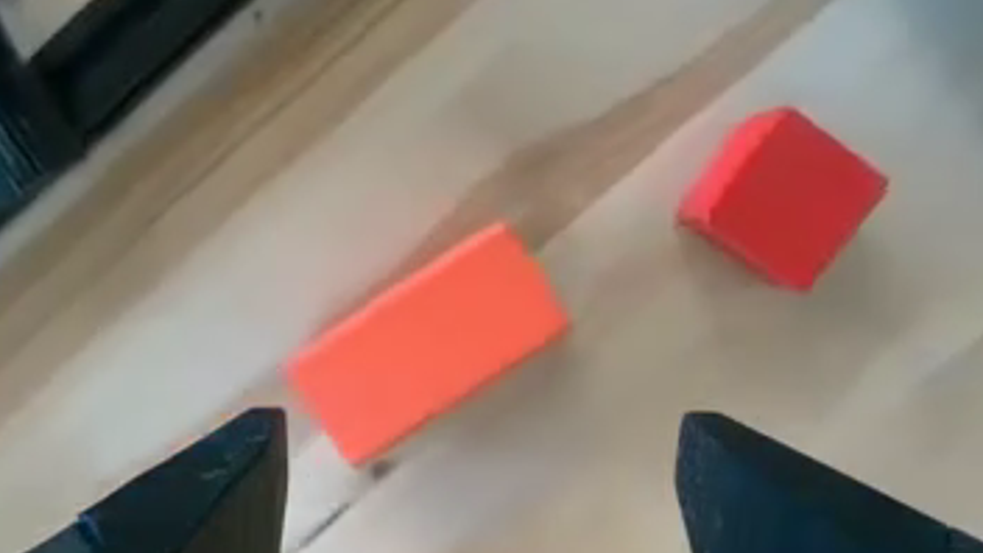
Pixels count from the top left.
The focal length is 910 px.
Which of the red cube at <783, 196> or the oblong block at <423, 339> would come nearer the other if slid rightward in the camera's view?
The oblong block
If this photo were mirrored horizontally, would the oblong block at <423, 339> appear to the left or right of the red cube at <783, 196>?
Right
